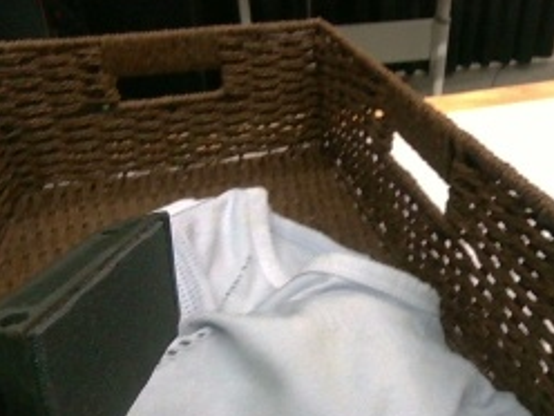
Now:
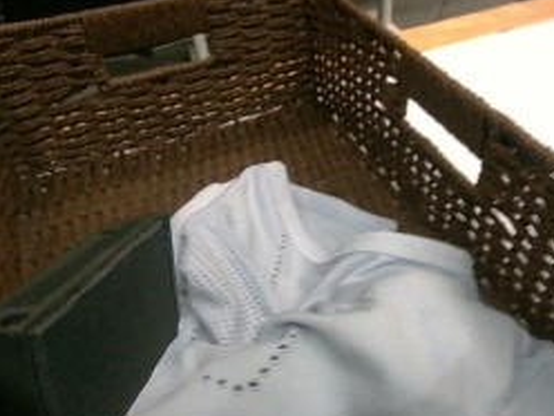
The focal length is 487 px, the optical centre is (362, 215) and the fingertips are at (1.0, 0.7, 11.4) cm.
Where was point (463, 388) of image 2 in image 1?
out of view
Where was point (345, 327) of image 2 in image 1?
[256, 331]
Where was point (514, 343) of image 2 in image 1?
[466, 387]
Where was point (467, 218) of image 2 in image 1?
[440, 254]
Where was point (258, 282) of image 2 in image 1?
[200, 292]
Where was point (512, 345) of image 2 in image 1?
[462, 387]
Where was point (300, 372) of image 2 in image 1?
[197, 372]
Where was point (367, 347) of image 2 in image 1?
[274, 354]
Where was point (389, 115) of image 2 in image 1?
[377, 149]
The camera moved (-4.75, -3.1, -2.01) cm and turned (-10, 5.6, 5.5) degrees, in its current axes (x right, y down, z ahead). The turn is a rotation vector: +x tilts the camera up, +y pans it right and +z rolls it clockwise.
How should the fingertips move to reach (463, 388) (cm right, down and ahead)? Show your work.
Same point in image 1: out of view, so can't triangulate
Depth by eye ≈ 20.4 cm
Right of the camera = (x - centre x) * depth / focal length = (463 - 362) * 20.4 / 487 = 4.2 cm
Down from the camera = (y - centre y) * depth / focal length = (388 - 215) * 20.4 / 487 = 7.2 cm
Offset = (right, down, depth) - fingertips = (4.2, 7.2, 20.4) - (1.0, 0.7, 11.4) = (3.2, 6.5, 9.0) cm
Between the fingers? no
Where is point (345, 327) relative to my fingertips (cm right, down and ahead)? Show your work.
Same point in image 1: (256, 331)
Lens distortion: small
Without the rotation = (256, 331) rotated by (10, -5.6, -5.5) degrees = (216, 258)
Shift in x = 216 - 345 = -129 px
Pixels from centre = 216 - 362 = -146 px
Depth = (focal length * move right - pixels from centre * move ahead) / shift = (487 * (-4.75) - (-146) * (-2.01)) / (-129) = (-2313.25 - 293.46) / (-129) = -2606.71 / (-129) = 20.2 cm
Right of the camera = (x - centre x) * depth / focal length = (345 - 362) * 20.2 / 487 = -0.7 cm
Down from the camera = (y - centre y) * depth / focal length = (327 - 215) * 20.2 / 487 = 4.6 cm
Offset = (right, down, depth) - fingertips = (-0.7, 4.6, 20.2) - (1.0, 0.7, 11.4) = (-1.7, 3.9, 8.8) cm
Between the fingers? no
